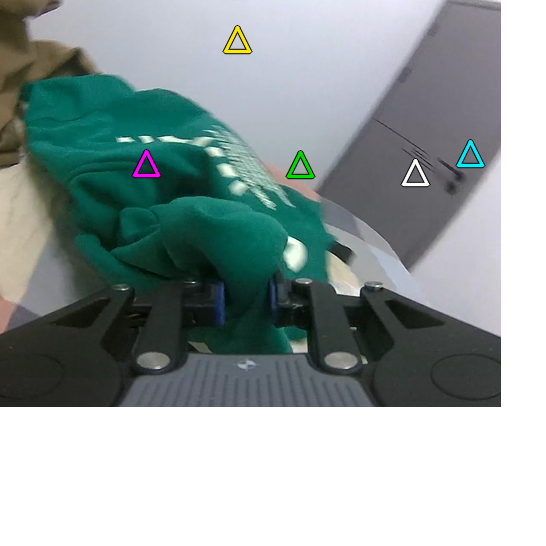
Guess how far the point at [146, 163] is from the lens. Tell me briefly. It's 0.21 m away.
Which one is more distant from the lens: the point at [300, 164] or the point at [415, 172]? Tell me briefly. The point at [300, 164], by depth.
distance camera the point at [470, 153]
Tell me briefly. Roughly 1.18 m from the viewpoint.
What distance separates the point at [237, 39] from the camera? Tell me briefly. The camera is 1.46 m from the point at [237, 39].
